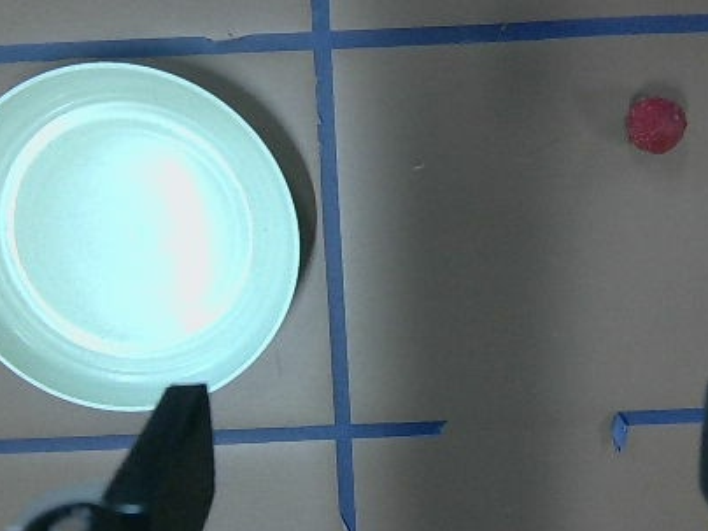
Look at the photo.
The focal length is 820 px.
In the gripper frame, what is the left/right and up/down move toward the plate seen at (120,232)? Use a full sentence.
Move the gripper 17.7 cm to the left and 4.0 cm down.
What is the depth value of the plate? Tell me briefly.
Roughly 47.1 cm from the viewpoint.
